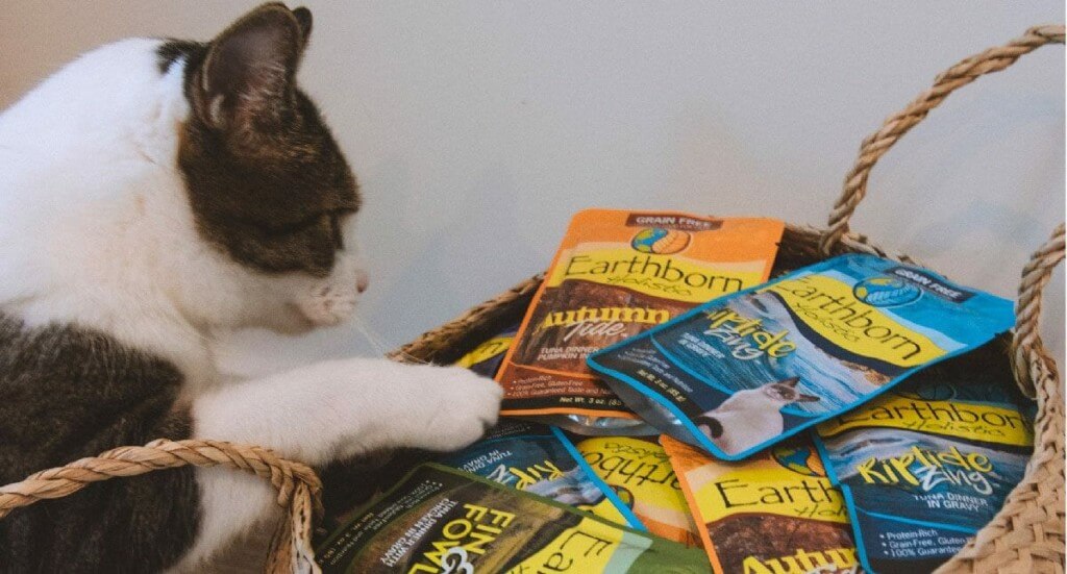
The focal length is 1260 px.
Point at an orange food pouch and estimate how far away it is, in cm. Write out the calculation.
Position in the image: (622, 301)
Edges: (502, 405), (759, 218)
Apparent size = √((759 − 502)² + (405 − 218)²) = 318 px
True size ≈ 14.4 cm
Depth = focal length × true size / apparent size = 1260 × 14.4 / 318 = 57.1 cm
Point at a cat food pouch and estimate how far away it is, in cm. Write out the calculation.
Position in the image: (797, 351)
Edges: (621, 396), (1006, 300)
Apparent size = √((1006 − 621)² + (396 − 300)²) = 397 px
True size ≈ 15.9 cm
Depth = focal length × true size / apparent size = 1260 × 15.9 / 397 = 50.5 cm
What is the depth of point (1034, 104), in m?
0.584
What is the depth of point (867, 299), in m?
0.531
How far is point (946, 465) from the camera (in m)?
0.462
